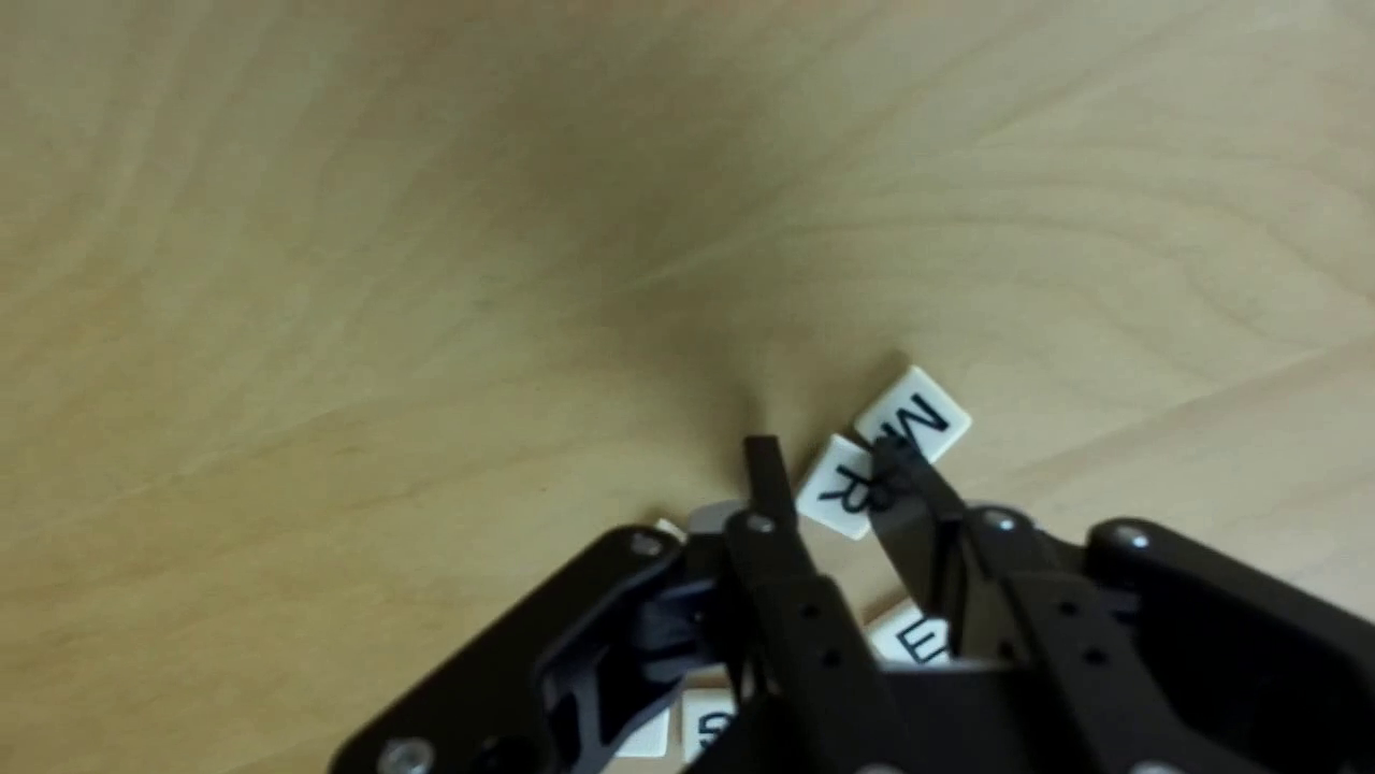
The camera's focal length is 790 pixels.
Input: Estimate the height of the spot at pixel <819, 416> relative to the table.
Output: 0mm
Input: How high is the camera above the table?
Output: 162mm
